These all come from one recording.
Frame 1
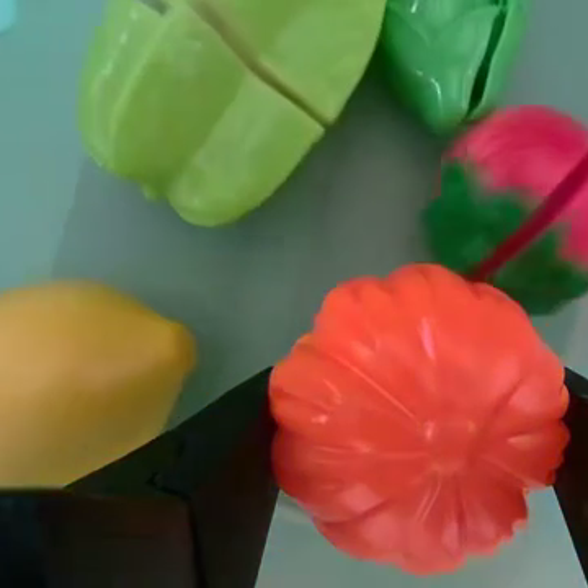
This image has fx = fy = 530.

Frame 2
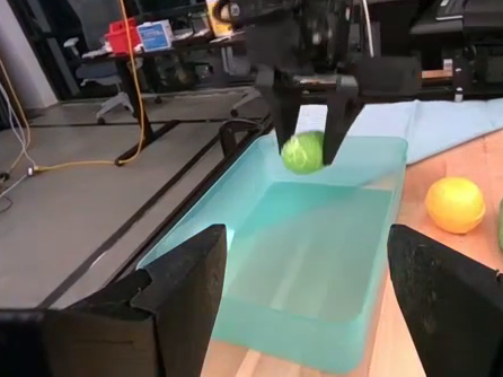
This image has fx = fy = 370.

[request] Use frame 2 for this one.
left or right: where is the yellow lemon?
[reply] right
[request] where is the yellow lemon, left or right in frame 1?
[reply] left
